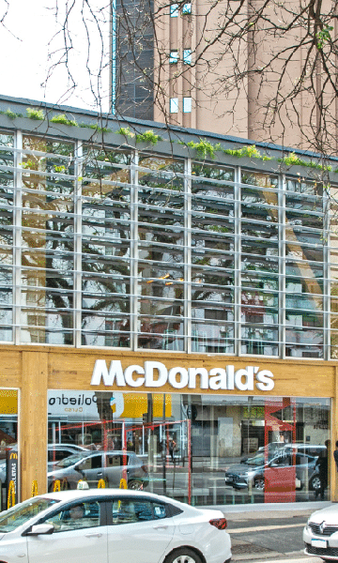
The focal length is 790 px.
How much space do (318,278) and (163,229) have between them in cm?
466

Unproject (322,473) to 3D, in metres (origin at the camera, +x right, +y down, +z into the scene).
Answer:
(3.93, 4.91, 20.19)

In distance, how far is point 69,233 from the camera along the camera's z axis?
17.3m

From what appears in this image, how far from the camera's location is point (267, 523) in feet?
55.5

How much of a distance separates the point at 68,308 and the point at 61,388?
1.72 m

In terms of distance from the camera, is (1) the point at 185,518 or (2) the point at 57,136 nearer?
(1) the point at 185,518

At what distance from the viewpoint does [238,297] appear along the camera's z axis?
63.5 ft

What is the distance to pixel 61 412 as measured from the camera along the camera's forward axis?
55.4 feet

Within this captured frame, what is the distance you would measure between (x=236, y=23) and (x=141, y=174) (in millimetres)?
10469

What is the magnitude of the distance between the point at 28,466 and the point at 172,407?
12.1 ft

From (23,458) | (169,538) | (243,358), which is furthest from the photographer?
(243,358)

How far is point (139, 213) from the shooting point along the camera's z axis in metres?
18.3

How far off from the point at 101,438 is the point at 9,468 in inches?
98.3

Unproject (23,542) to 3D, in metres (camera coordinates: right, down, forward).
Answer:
(-1.70, 3.07, 9.27)

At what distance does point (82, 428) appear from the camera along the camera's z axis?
1705 centimetres

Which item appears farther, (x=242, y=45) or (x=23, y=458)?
(x=242, y=45)

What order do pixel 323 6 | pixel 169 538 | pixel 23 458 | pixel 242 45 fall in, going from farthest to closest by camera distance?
pixel 323 6
pixel 242 45
pixel 23 458
pixel 169 538

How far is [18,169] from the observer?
16750 mm

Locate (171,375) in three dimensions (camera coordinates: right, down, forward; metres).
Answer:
(0.05, 2.17, 18.12)

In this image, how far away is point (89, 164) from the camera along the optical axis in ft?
59.5

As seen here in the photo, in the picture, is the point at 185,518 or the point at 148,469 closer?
the point at 185,518

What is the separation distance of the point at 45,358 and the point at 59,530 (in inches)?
285

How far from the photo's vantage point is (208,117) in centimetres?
4384
